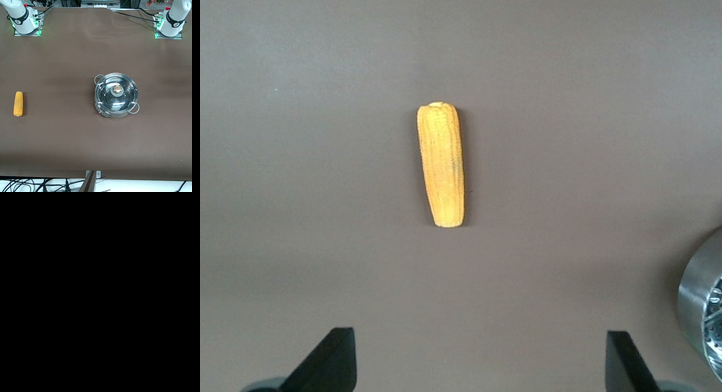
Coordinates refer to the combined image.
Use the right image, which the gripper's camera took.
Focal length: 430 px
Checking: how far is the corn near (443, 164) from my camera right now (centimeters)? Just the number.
51.5

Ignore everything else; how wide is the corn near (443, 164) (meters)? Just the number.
0.050

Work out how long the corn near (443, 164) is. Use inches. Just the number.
6.1

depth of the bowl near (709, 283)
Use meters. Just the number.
0.519

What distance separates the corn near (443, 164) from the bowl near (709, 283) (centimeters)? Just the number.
35.4

